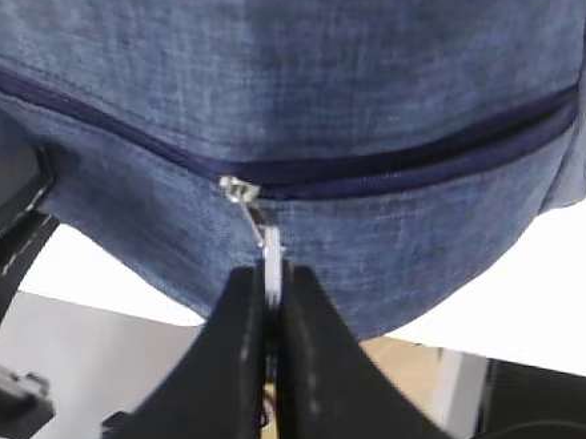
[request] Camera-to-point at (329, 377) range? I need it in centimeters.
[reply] It's about 8.3 centimeters away.
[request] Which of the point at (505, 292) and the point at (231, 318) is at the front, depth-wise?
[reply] Should be the point at (231, 318).
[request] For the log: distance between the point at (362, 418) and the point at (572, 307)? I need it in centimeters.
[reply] Estimated: 28.2 centimeters.
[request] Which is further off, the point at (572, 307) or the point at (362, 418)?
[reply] The point at (572, 307) is further away.
